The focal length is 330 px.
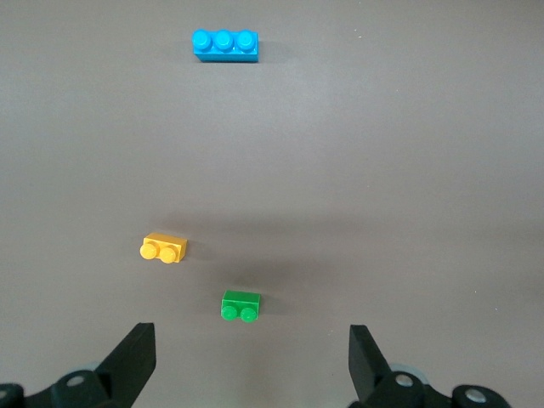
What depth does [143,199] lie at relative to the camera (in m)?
0.56

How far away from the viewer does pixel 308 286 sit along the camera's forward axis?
0.59m

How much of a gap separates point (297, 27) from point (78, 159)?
0.42 m

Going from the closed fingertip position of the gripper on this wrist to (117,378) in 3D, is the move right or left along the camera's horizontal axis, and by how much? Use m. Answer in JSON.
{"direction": "left", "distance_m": 0.045}

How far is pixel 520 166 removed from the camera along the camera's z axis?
0.55 m

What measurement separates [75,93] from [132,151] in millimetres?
126

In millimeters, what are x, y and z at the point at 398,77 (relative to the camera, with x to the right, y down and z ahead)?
(198, -208, 524)

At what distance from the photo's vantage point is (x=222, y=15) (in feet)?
1.67

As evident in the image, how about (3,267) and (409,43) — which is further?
(3,267)

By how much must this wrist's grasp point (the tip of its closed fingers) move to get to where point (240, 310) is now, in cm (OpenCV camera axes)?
(-4.7, 10.9, 38.3)

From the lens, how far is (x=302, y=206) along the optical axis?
563mm

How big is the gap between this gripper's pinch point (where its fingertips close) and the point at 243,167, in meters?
0.41

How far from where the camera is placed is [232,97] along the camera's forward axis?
53.0cm

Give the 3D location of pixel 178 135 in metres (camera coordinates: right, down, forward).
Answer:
(-0.158, -0.119, 0.541)

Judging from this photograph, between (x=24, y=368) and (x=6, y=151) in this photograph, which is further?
(x=24, y=368)

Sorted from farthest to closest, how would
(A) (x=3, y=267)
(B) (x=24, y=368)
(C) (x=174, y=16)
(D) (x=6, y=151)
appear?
(B) (x=24, y=368) > (A) (x=3, y=267) > (D) (x=6, y=151) > (C) (x=174, y=16)

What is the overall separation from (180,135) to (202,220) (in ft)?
0.48

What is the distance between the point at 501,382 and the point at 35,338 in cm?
88.4

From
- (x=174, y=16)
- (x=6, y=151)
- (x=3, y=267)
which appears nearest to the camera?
(x=174, y=16)

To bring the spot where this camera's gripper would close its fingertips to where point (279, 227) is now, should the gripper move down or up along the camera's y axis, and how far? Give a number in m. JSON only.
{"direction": "up", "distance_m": 0.028}

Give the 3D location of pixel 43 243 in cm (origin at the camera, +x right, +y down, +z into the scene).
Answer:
(-40.7, 6.3, 57.6)

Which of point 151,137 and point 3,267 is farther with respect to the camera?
point 3,267

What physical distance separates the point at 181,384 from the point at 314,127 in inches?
21.21

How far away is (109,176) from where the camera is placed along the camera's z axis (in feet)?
1.82

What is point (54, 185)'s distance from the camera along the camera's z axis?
0.56 meters

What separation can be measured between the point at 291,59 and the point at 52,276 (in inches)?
22.12

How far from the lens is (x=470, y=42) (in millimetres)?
514
